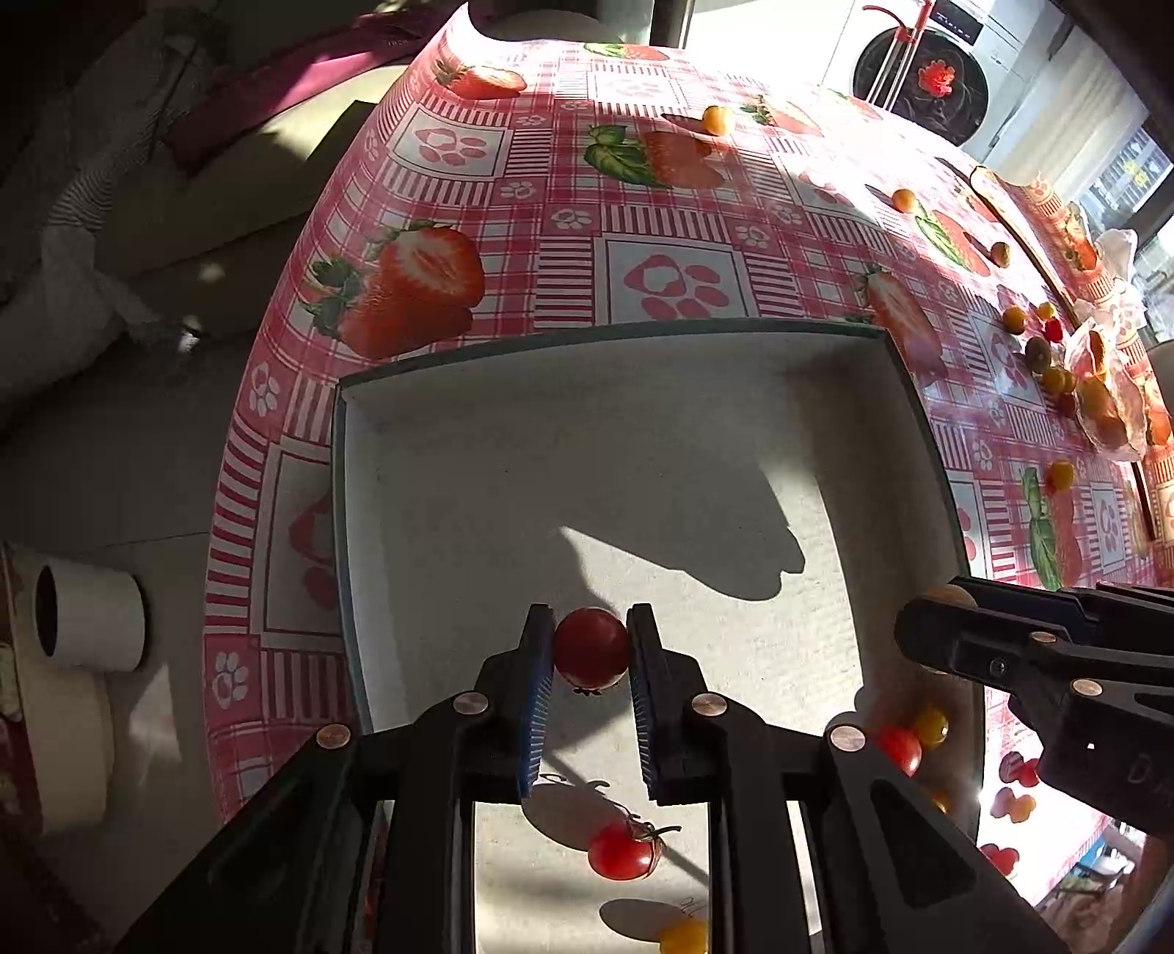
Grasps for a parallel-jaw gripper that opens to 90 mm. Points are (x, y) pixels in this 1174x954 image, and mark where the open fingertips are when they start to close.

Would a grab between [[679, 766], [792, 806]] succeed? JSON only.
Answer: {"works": false, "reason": "misses"}

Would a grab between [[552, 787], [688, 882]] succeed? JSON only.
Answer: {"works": true}

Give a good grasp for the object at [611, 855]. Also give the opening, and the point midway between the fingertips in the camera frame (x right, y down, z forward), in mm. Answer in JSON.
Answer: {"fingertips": [[627, 888], [629, 788]], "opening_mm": 44, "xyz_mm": [12, 116, 123]}

